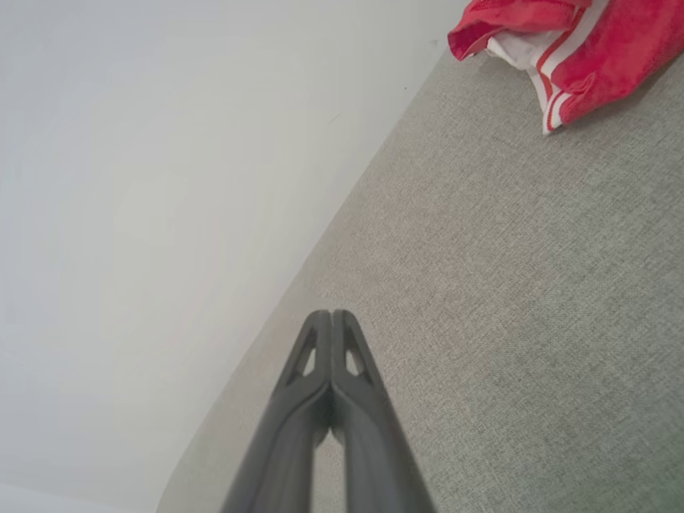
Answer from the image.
<question>Is the camera more than 3 inches away from point (510,340)?
A) No
B) Yes</question>
<answer>B</answer>
<question>Taking 8 inches as the threshold, is point (539,399) beyond it from the camera?
A) Yes
B) No</question>
<answer>B</answer>
<question>Could you work out the distance between point (510,340) and point (522,237)?
A) 2 inches
B) 5 inches
C) 3 inches
D) 1 inch</question>
<answer>A</answer>
<question>So which is further, point (413,303) or point (576,95)?
A) point (413,303)
B) point (576,95)</question>
<answer>A</answer>
